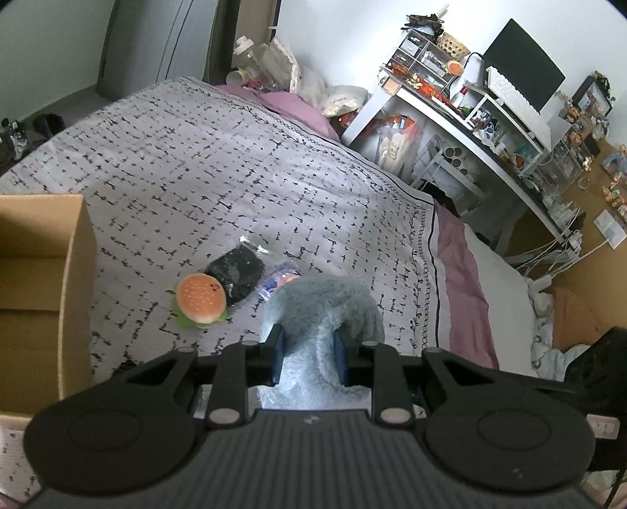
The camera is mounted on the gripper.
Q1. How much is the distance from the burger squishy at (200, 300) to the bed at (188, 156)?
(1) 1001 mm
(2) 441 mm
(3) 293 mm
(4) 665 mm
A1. (3)

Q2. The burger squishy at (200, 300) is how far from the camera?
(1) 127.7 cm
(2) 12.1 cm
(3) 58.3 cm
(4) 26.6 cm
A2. (4)

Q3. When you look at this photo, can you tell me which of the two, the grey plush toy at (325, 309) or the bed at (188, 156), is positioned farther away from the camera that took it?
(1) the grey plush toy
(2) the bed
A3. (2)

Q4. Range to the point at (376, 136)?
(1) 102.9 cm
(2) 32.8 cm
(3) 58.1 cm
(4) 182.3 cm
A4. (1)

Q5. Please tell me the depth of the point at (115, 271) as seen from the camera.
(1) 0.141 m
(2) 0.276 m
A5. (2)

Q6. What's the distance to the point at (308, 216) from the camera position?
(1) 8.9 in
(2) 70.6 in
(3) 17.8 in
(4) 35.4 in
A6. (3)

